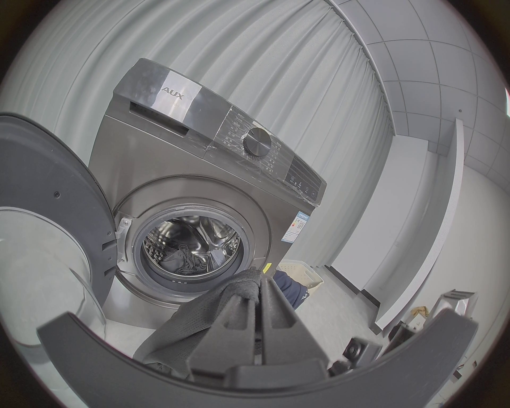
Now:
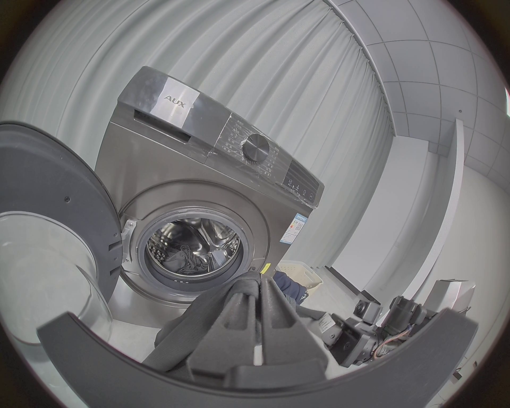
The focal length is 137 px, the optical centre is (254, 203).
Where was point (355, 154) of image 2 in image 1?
[356, 153]
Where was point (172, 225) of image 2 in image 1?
[170, 224]
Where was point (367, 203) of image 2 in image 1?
[367, 202]
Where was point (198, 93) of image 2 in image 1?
[200, 87]
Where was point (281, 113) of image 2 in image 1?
[282, 110]
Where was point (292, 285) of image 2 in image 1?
[292, 285]
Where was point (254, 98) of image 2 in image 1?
[254, 95]
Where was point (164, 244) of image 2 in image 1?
[162, 243]
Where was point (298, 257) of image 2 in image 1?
[299, 256]
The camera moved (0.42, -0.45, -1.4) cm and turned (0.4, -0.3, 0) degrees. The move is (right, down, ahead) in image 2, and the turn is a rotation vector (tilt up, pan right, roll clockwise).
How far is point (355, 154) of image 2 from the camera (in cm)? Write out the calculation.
In image 1: (356, 153)
Lens distortion: too large to triangulate
Depth by eye ≈ 130.2 cm
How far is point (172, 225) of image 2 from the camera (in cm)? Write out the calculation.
In image 1: (170, 224)
Lens distortion: too large to triangulate
Depth by eye ≈ 57.4 cm
